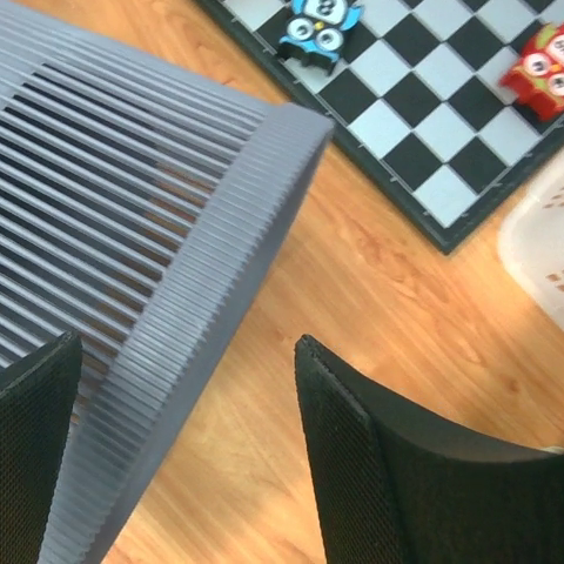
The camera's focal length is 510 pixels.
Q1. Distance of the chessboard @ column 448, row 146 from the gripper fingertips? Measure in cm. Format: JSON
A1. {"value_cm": 32.9}

